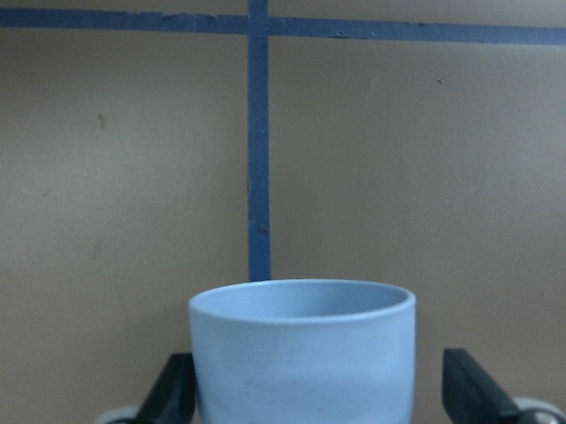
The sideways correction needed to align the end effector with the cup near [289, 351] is 0.4in to the left.
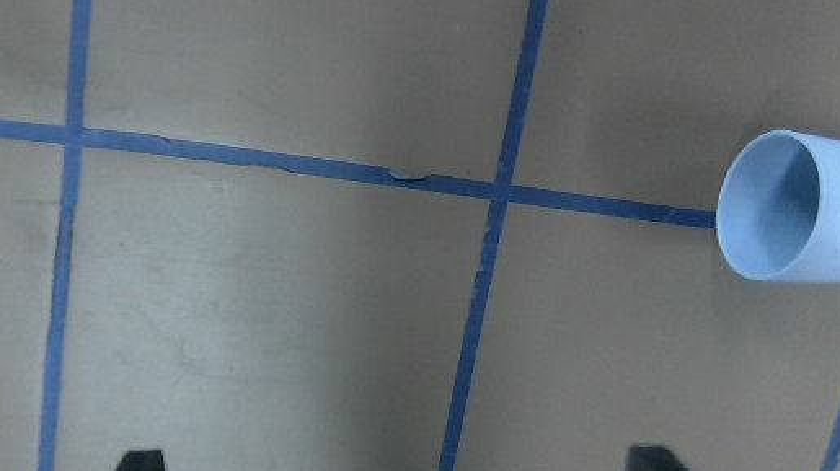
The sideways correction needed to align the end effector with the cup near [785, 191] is 9.1in to the right.
